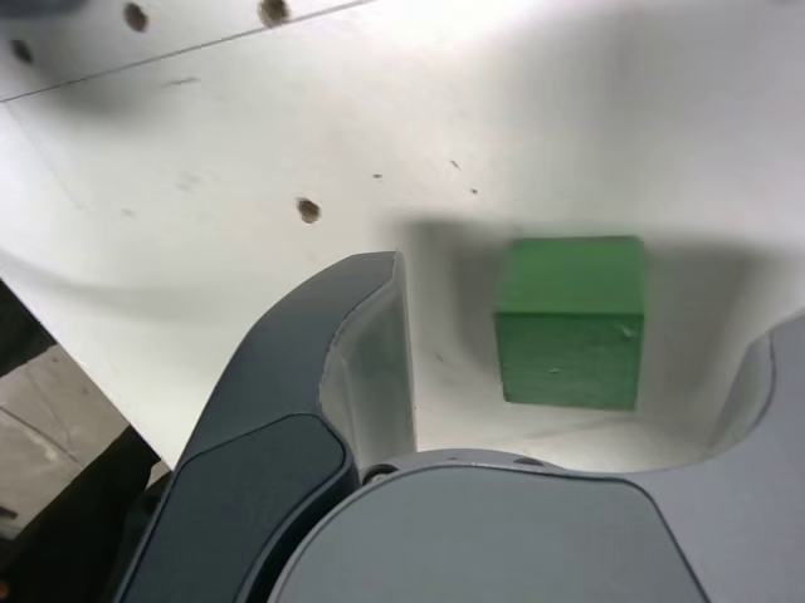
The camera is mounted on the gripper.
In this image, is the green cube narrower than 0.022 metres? Nope.
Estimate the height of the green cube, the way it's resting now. 0.040 metres.
